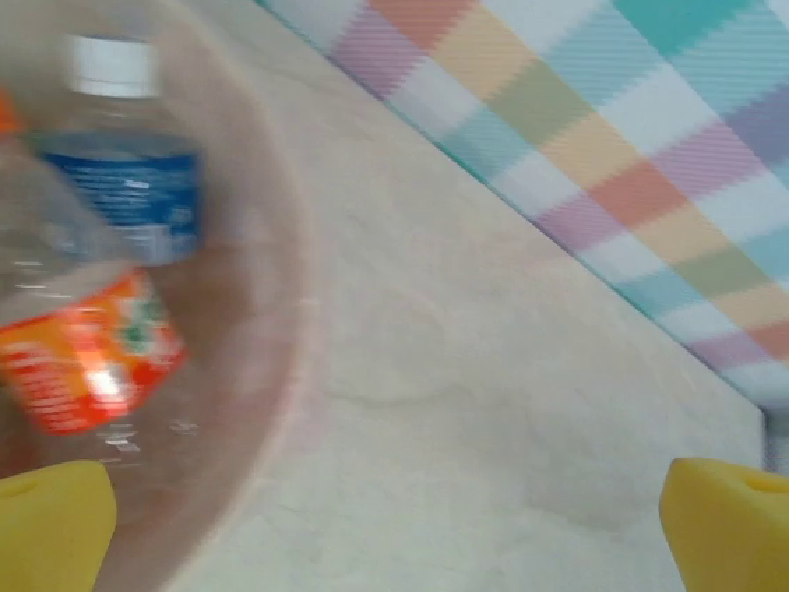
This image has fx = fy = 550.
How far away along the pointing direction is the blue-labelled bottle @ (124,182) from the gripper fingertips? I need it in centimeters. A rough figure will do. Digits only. 14
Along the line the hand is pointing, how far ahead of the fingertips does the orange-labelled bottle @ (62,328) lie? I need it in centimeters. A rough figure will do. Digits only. 8
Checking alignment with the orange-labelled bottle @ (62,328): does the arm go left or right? left
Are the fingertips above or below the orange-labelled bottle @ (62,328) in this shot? below
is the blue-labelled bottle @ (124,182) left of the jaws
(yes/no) yes
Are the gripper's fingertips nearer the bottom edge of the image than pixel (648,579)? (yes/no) no
